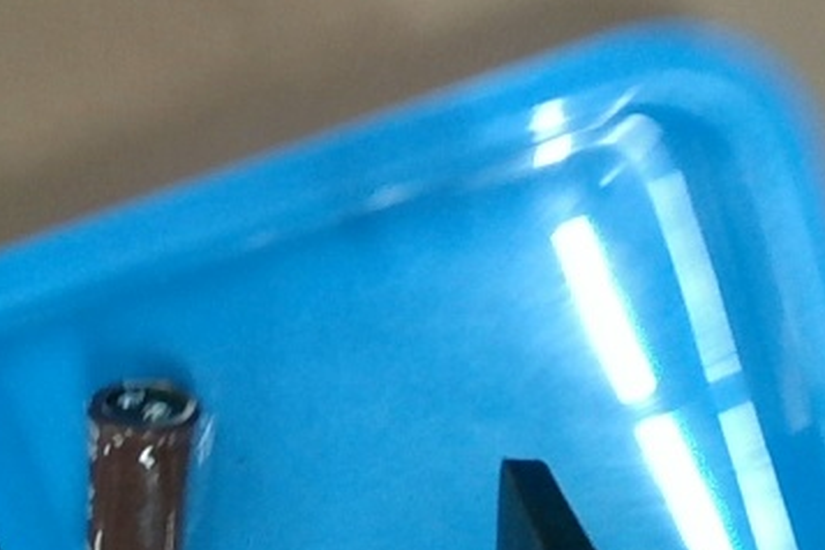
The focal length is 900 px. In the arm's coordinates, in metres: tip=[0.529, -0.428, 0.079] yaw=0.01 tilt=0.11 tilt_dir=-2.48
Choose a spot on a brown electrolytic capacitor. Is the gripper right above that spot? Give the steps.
Brown electrolytic capacitor: pixel (142, 504)
Spot straight below the gripper: (280, 350)
Offset right in the picture ≈ -0.033 m
Offset up in the picture ≈ -0.032 m
Picture right, in the arm's axes = (cos(yaw), sin(yaw)) = (cos(0.01), sin(0.01)) = (1.000, 0.010)
Picture up, in the arm's axes = (-sin(yaw), cos(yaw)) = (-0.010, 1.000)
Move = offset right · picture right + offset up · picture up = -0.033 · (1.000, 0.010) + (-0.032) · (-0.010, 1.000) = (-0.033, -0.032) m
Goal = tip + move = (0.529, -0.428) + (-0.033, -0.032) = (0.496, -0.460) m
Length of the move = √((-0.033)² + (-0.032)²) = 0.046 m
Lined up (within 0.02 m)? 0.046 ≥ 0.02, so no
